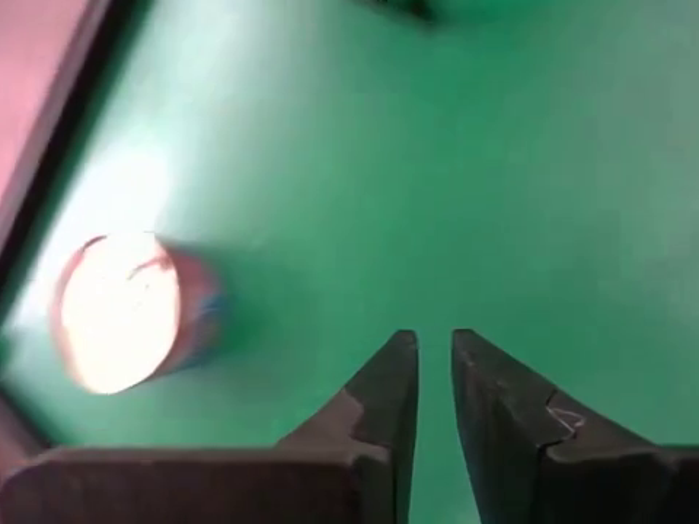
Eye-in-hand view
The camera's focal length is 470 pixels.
Depth reading at pixel 372,96 (cm)?
Answer:
around 24.6 centimetres
how much further is pixel 273,24 than pixel 487,191 from the cam
Measure in cm.
Answer:
around 5.6 centimetres
how far pixel 638,253 from pixel 372,96
Measure in cm.
Answer:
around 14.9 centimetres
